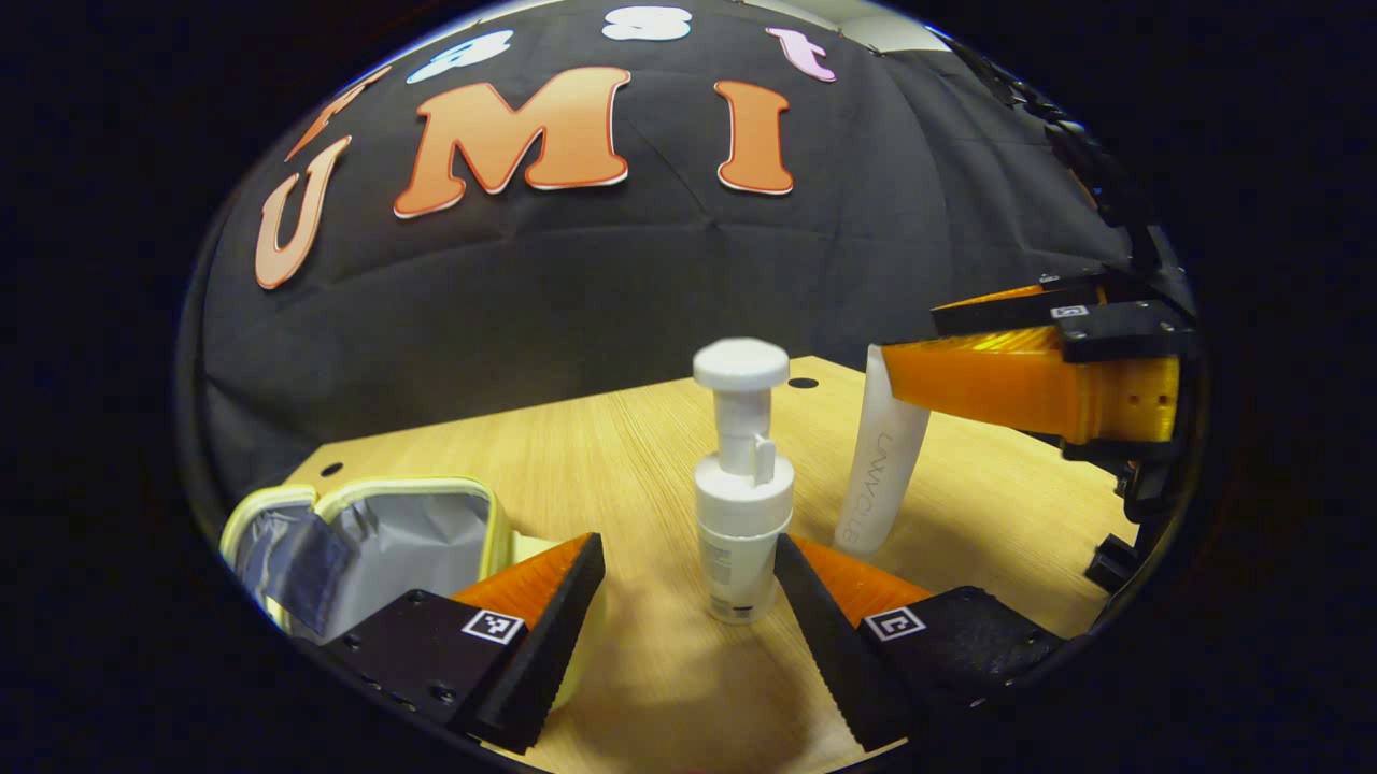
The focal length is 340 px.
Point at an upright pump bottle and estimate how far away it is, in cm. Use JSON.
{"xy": [740, 484], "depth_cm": 12.7}
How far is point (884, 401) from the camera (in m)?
0.16
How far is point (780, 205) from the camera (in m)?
0.55
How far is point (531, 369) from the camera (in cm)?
56.2
